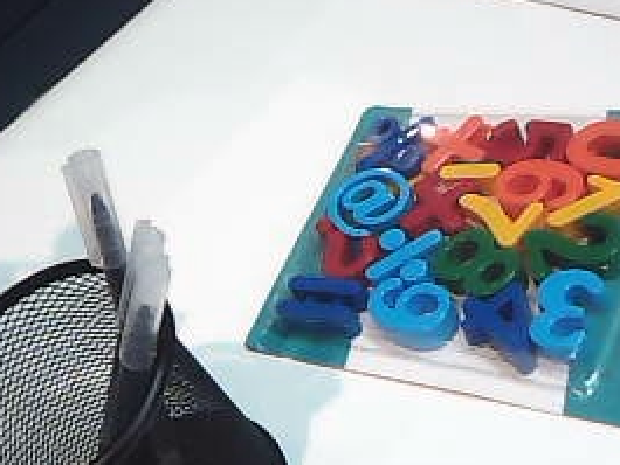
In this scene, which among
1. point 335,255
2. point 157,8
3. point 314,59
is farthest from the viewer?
point 157,8

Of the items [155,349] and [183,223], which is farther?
[183,223]

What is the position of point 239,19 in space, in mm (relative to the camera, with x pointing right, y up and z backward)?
(-37, 112, -570)

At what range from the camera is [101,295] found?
34.5 cm

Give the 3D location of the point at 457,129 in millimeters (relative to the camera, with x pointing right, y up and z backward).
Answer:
(58, 41, -439)

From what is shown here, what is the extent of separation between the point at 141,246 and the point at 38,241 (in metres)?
0.240

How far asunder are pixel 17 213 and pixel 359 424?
0.804ft

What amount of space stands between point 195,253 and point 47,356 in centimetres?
12.1

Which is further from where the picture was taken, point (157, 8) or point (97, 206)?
point (157, 8)

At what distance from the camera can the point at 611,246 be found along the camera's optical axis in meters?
0.374

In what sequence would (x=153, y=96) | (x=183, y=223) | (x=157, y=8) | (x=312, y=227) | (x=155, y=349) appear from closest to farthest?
(x=155, y=349) < (x=312, y=227) < (x=183, y=223) < (x=153, y=96) < (x=157, y=8)

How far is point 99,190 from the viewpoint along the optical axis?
1.024ft

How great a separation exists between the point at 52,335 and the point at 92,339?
0.047 ft

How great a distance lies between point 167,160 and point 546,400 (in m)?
0.235

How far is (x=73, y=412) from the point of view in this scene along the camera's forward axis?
0.376m

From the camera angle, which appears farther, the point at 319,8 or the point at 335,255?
the point at 319,8

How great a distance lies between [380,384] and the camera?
38.8 cm

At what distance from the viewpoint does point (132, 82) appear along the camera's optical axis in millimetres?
574

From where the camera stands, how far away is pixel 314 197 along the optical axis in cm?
46.2

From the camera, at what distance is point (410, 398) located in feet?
1.246

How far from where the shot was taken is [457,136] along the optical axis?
1.430 feet

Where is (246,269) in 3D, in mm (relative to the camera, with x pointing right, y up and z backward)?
(-26, -16, -450)

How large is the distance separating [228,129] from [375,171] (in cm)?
10.2
